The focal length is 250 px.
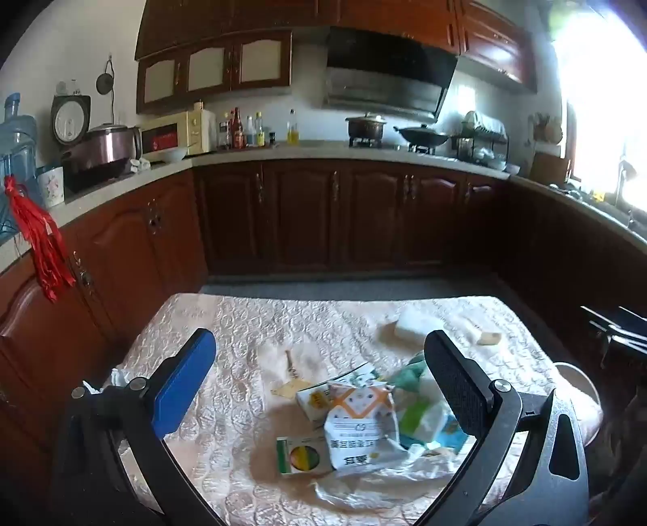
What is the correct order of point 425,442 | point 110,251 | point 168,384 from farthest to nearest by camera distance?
point 110,251 > point 425,442 > point 168,384

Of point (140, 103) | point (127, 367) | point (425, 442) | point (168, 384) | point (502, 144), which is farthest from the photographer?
point (502, 144)

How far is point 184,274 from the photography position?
1131 millimetres

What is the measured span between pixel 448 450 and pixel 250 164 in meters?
1.327

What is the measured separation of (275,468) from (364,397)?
0.472 ft

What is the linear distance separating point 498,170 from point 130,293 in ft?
7.428

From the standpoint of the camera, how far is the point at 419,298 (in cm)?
143.2

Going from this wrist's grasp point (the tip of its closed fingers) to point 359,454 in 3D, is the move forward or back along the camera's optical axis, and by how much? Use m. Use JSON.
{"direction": "forward", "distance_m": 0.076}

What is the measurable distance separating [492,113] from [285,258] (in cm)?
223.3

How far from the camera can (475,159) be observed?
5.076ft

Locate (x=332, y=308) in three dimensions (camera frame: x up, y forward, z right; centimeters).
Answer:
(-9.1, 51.2, 2.6)

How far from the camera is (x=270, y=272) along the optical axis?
1494 millimetres

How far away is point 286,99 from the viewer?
1.479 m

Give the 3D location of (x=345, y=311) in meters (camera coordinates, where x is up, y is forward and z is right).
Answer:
(-0.096, 0.503, 0.053)

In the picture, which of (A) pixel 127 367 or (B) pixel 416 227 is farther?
(B) pixel 416 227

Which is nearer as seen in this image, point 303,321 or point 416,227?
point 303,321

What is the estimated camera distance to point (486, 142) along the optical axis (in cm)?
155.8

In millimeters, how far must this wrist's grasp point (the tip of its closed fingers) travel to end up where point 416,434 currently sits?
218

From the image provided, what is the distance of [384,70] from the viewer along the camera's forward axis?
1264mm

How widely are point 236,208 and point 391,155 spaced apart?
2.921 feet

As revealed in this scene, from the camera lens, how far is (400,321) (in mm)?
431

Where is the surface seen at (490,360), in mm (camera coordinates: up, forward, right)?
(-178, 361, 319)

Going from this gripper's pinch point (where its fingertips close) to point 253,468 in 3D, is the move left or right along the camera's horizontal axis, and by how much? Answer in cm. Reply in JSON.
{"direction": "left", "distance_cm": 8.0}

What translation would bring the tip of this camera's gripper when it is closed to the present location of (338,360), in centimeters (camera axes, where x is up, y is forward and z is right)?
(-12.4, 26.3, 3.1)

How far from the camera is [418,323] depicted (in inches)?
16.71

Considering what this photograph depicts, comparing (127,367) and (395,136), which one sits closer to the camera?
(127,367)

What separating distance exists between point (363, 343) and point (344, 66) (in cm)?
164.9
